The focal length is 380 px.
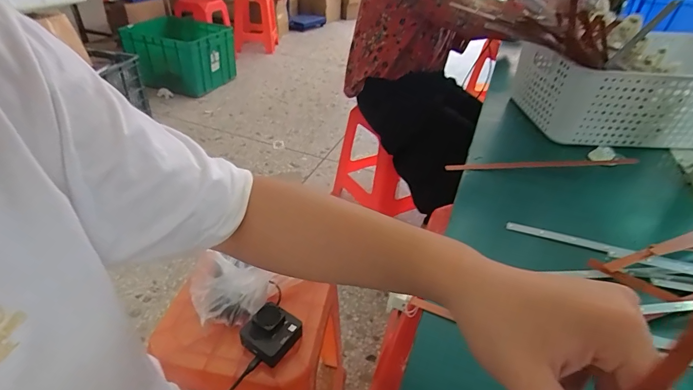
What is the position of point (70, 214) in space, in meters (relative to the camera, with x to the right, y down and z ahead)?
(-0.163, 0.011, 0.214)

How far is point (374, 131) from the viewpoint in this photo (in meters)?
1.405

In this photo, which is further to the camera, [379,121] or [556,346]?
[379,121]

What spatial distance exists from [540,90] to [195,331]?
28.45 inches

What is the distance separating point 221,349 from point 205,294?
9.1 cm

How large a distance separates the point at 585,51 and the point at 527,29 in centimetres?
8.9

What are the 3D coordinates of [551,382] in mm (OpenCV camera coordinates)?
(104, 96, 195)

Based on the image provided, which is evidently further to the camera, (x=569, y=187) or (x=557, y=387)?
(x=569, y=187)

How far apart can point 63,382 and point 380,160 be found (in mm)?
1448

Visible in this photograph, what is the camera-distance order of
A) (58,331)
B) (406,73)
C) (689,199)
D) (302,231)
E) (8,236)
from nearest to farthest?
(8,236) < (58,331) < (302,231) < (689,199) < (406,73)

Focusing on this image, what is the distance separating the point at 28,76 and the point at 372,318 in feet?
3.805

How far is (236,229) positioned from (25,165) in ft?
0.523

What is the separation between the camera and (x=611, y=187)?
56.5 cm

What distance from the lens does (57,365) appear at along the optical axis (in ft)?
0.723

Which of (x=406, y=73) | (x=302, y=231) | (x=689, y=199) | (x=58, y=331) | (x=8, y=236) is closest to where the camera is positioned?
(x=8, y=236)

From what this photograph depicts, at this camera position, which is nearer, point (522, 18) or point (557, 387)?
point (557, 387)

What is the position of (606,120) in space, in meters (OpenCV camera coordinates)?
(0.404, -0.116, 0.607)

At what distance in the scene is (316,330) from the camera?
2.041ft

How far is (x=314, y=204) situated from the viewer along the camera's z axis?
0.986ft

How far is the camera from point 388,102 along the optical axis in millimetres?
1298

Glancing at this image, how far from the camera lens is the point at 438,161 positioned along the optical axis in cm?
132.1

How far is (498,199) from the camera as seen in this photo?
22.32 inches

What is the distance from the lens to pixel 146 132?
26.0 cm
